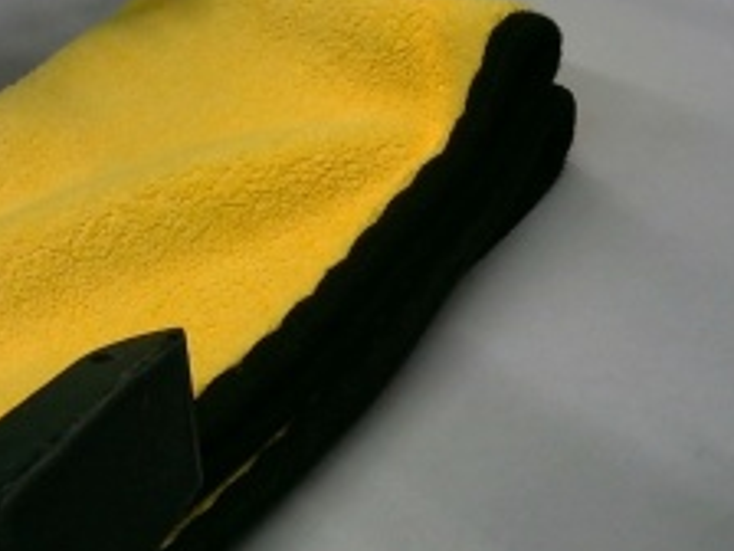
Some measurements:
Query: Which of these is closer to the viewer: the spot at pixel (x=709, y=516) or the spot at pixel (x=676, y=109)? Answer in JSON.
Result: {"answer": "spot at pixel (x=709, y=516)"}
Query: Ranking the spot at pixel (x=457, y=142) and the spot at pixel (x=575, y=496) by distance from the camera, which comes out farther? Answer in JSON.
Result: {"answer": "spot at pixel (x=457, y=142)"}
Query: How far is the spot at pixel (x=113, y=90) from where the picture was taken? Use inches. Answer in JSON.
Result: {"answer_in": 8.2}
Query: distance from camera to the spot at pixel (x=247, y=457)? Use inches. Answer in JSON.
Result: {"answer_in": 5.4}
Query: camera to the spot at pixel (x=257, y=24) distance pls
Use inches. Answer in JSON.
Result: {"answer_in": 7.8}
